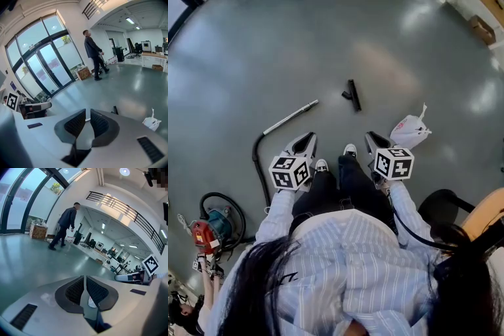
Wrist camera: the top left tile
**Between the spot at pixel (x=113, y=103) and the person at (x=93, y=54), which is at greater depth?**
person at (x=93, y=54)

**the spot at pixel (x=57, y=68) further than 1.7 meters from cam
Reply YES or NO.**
YES

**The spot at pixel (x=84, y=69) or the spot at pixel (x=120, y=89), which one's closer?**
spot at pixel (x=120, y=89)

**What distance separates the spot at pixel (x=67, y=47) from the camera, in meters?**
2.13

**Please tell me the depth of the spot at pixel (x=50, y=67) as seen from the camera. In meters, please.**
2.09

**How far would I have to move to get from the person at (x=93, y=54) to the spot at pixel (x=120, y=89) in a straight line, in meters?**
1.27

